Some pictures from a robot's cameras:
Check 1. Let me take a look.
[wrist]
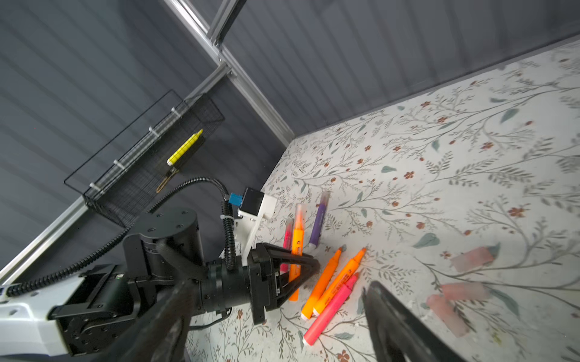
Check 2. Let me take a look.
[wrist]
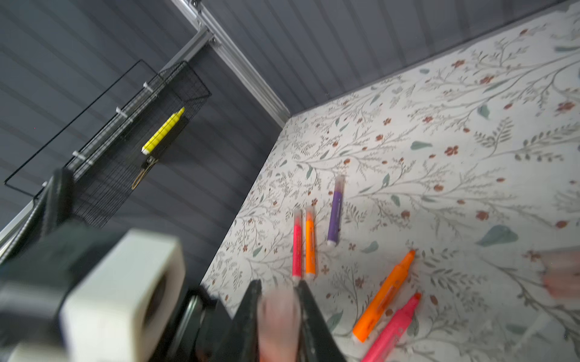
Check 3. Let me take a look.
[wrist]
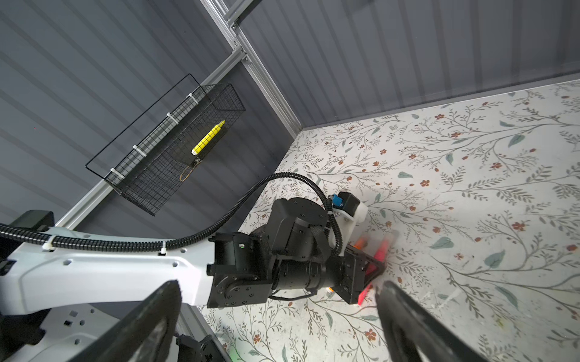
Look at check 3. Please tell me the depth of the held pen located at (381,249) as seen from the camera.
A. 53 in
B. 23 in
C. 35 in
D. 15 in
D.
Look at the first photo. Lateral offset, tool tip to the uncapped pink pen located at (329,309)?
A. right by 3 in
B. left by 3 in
A.
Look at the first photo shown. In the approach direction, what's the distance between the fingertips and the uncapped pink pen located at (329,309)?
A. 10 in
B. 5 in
B.
